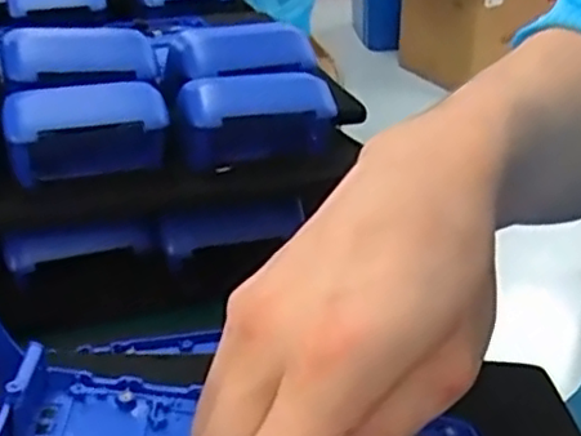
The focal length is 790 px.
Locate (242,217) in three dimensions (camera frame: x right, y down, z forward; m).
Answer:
(-0.026, 0.000, 0.425)

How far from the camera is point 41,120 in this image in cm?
38.9

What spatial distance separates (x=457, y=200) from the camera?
0.250 metres

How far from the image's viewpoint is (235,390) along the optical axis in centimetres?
22.9

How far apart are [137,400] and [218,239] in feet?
0.520

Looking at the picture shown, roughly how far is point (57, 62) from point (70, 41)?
0.045 feet

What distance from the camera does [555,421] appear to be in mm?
321

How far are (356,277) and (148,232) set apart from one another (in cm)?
21.9

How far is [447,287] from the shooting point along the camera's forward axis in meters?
0.230

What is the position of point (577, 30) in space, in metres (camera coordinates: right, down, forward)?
(0.135, -0.088, 0.372)

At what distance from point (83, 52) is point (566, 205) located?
0.850 feet

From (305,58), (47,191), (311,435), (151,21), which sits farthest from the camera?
(151,21)

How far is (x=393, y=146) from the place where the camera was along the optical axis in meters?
0.282

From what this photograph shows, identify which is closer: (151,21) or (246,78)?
(246,78)

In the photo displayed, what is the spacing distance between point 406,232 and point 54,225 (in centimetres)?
22.9

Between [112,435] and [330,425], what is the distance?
0.302ft

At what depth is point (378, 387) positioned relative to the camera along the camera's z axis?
21.4cm

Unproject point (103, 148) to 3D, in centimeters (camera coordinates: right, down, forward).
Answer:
(-9.6, -3.5, 40.7)

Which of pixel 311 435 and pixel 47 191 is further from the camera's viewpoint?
pixel 47 191

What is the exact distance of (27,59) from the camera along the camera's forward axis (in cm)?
41.4

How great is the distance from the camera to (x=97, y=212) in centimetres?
41.2

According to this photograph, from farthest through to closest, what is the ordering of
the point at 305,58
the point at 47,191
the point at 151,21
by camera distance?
the point at 151,21 > the point at 305,58 > the point at 47,191
